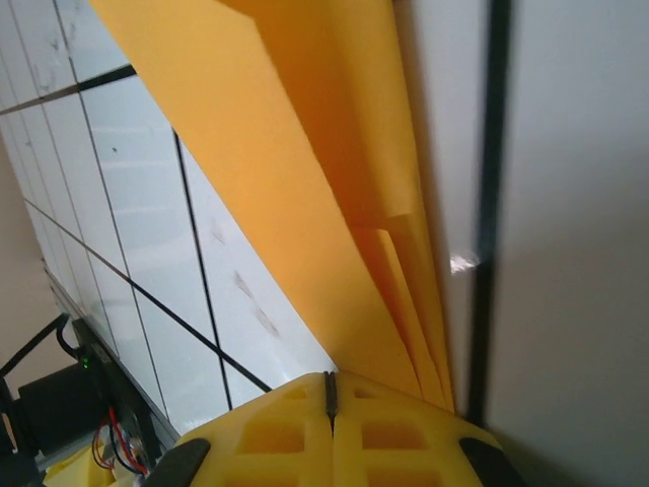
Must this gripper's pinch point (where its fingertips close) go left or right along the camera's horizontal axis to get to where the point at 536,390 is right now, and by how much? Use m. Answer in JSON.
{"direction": "right", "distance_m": 0.029}

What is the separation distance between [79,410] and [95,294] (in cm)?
9.9

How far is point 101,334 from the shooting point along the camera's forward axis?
35.9 cm

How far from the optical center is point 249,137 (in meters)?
0.073

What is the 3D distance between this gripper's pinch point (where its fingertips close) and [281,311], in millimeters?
26

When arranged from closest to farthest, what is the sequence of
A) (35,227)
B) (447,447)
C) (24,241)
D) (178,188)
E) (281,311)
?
1. (447,447)
2. (281,311)
3. (178,188)
4. (35,227)
5. (24,241)

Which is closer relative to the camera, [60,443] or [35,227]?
[60,443]

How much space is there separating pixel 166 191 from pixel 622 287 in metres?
0.134

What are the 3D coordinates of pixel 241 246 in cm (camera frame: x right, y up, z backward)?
(-2.3, 0.1, -11.3)

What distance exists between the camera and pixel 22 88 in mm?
291

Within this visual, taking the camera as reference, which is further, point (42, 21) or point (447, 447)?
point (42, 21)

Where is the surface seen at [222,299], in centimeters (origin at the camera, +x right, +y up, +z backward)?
(-3.4, -1.7, -13.4)

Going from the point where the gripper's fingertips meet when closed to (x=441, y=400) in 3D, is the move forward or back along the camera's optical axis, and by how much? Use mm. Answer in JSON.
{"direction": "back", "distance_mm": 19}

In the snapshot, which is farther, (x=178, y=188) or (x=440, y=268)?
(x=178, y=188)

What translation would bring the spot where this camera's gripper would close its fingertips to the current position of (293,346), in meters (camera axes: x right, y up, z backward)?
(-0.010, 0.008, -0.015)

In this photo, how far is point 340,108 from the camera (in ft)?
0.209

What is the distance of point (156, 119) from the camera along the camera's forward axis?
130 millimetres

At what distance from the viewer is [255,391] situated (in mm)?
138

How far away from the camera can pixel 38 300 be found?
586mm

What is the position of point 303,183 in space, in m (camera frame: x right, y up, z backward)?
(-0.004, 0.011, -0.071)

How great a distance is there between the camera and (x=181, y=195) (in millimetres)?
134

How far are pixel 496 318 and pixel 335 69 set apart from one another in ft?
0.149

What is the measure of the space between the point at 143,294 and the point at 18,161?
354 mm

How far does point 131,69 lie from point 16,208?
52.7 cm

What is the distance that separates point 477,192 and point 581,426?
3.6cm

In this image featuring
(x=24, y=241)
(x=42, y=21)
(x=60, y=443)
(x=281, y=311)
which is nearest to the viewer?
(x=281, y=311)

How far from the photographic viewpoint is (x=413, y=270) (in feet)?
0.227
